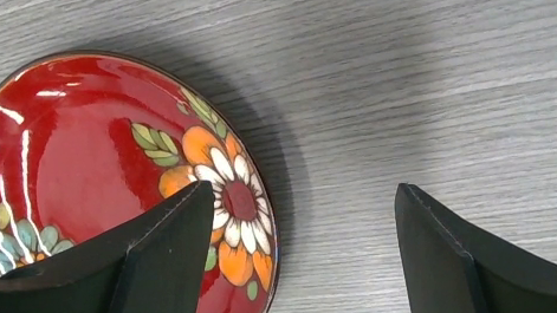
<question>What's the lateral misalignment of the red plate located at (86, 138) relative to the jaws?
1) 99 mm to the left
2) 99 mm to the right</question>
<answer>1</answer>
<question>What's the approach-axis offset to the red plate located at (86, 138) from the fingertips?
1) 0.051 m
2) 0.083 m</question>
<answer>1</answer>
